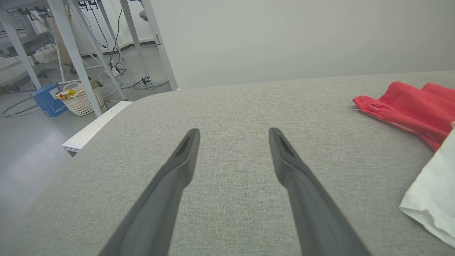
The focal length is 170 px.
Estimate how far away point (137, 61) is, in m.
2.15
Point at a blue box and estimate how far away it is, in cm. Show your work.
Pixel: (48, 100)
Endpoints: (42, 87), (57, 116)
Size in the image = sqrt((57 - 42)^2 + (116 - 87)^2) = 33 px
Real size: about 22.0 cm
Depth = focal length * real size / size in the image = 170 * 22.0 / 33 = 113.3 cm
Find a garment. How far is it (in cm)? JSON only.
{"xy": [408, 106], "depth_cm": 23.4}
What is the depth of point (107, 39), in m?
2.34
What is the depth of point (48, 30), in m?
1.69
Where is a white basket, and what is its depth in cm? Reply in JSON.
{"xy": [82, 101], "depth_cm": 112.0}
